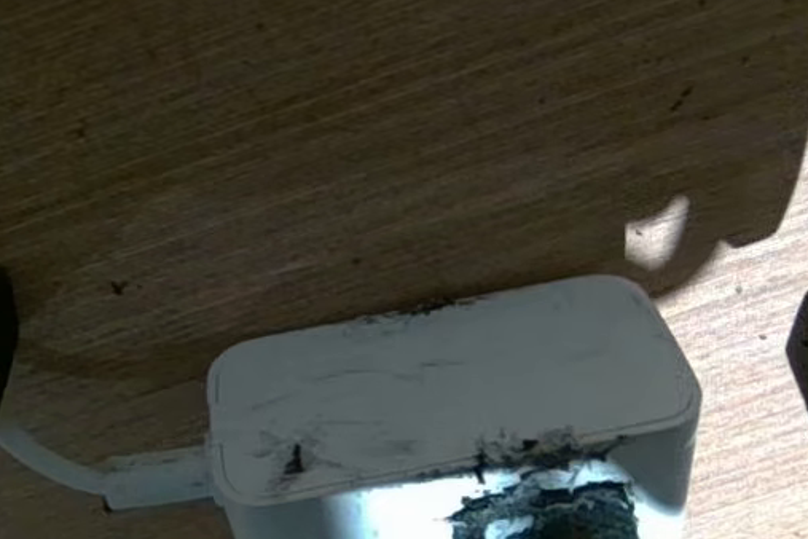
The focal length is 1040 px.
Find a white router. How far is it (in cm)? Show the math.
Position in the image: (450, 447)
Edge pixels: (234, 534), (691, 447)
Size in the image = √((691 - 234)² + (534 - 447)²) = 465 px
True size ≈ 5.2 cm
Distance = focal length × true size / size in the image = 1040 × 5.2 / 465 = 11.6 cm
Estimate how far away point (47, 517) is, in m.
0.157
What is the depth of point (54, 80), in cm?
11.7
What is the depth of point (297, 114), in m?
0.124
